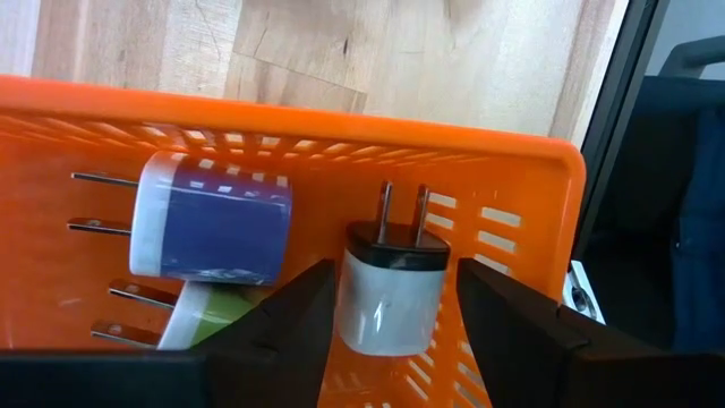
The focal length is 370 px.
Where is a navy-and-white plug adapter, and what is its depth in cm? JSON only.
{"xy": [210, 221], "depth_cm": 7.8}
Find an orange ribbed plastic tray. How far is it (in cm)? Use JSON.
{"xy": [515, 204], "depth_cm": 8.7}
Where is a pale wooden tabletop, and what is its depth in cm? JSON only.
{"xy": [395, 57], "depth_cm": 12.1}
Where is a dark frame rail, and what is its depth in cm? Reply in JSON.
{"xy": [623, 78], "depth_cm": 15.3}
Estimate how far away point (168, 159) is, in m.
0.078
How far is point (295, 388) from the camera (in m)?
0.065
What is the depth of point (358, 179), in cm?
11.7
